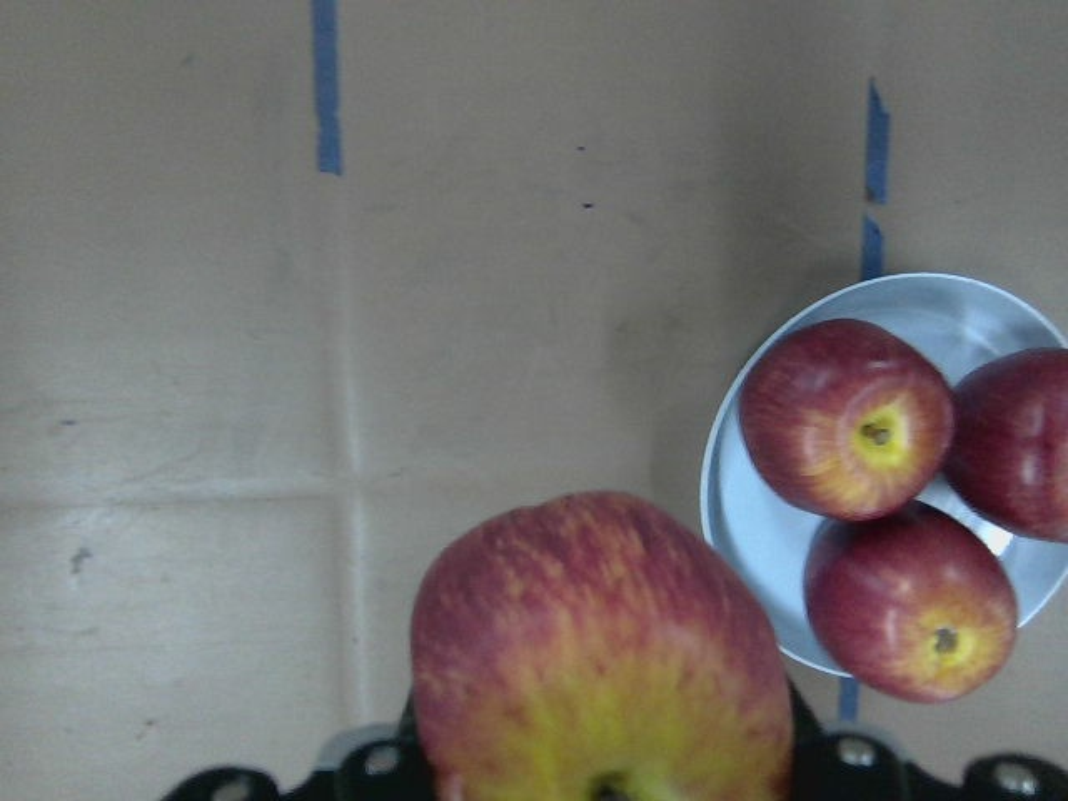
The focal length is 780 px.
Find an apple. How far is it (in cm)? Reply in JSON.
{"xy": [598, 663], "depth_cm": 12.0}
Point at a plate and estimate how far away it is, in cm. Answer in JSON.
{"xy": [962, 321], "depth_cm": 33.9}
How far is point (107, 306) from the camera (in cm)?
32.2
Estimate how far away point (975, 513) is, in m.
0.323
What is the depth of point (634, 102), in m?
0.325
